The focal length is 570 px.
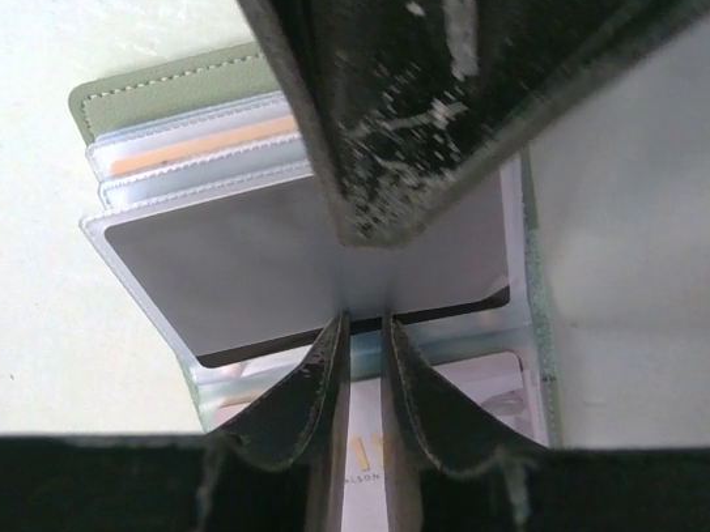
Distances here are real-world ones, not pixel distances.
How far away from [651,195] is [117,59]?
13.4 centimetres

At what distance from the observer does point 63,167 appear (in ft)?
0.474

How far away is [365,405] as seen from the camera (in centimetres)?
15.5

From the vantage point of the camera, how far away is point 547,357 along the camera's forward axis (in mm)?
155

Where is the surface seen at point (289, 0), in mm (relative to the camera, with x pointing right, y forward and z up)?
(-7, 63, 30)

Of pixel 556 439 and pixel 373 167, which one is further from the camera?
pixel 556 439

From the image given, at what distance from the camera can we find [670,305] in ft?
0.491

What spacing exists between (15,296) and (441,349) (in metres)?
0.119

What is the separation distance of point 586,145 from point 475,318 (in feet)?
0.167

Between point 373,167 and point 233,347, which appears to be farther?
point 233,347

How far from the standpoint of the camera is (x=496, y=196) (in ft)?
0.418

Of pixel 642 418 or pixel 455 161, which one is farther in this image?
pixel 642 418

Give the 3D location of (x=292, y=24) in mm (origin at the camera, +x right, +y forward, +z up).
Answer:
(-7, 65, 28)

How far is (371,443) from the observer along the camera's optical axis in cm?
16.0

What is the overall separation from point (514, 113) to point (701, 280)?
0.108 m

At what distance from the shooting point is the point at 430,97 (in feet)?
0.232

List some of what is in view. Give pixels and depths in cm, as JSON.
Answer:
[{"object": "card holder", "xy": [166, 98], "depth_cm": 13.6}, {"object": "grey credit card", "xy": [258, 266], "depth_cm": 13.6}]

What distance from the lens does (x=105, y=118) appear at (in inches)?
5.44
